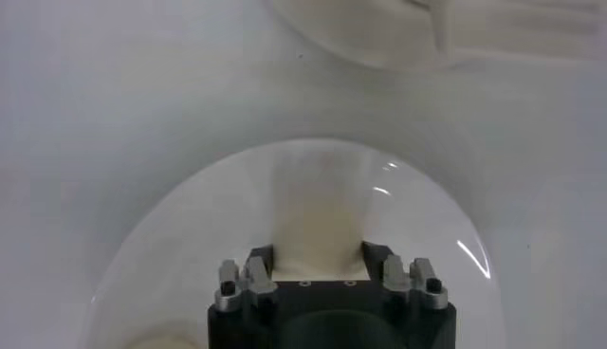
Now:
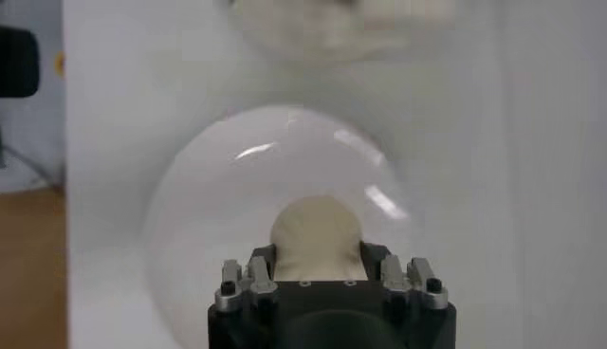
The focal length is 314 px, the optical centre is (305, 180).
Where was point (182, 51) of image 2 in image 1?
[176, 30]
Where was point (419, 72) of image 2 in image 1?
[536, 85]
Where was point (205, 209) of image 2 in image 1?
[193, 288]
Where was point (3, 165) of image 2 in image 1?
out of view
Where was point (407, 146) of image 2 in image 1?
[507, 198]
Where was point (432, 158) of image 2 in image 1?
[542, 218]
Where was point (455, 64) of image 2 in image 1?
[592, 74]
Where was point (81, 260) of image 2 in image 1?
out of view
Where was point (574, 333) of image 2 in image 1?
out of view
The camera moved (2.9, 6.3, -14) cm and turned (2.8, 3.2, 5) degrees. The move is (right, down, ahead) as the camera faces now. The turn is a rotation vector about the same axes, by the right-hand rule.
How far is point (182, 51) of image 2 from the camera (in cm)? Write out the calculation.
Same point in image 1: (176, 30)
Lens distortion: small
Without the rotation = (176, 30) rotated by (-2.8, -3.2, -5) degrees = (146, 57)
Parallax in x = 146 - 182 = -36 px
Pixels from centre = 146 - 305 = -159 px
Depth = (focal length · move right - pixels from centre · move ahead) / parallax = (314 · 2.9 - (-159) · (-14)) / (-36) = (910.6 - 2226) / (-36) = -1315.4 / (-36) = 36.5 cm
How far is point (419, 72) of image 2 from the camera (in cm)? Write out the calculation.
Same point in image 1: (536, 85)
Lens distortion: small
Without the rotation = (536, 85) rotated by (-2.8, -3.2, -5) degrees = (499, 87)
Parallax in x = 499 - 419 = 80 px
Pixels from centre = 499 - 305 = 194 px
Depth = (focal length · move right - pixels from centre · move ahead) / parallax = (314 · 2.9 - 194 · (-14)) / 80 = (910.6 - (-2716)) / 80 = 3626.6 / 80 = 45.3 cm
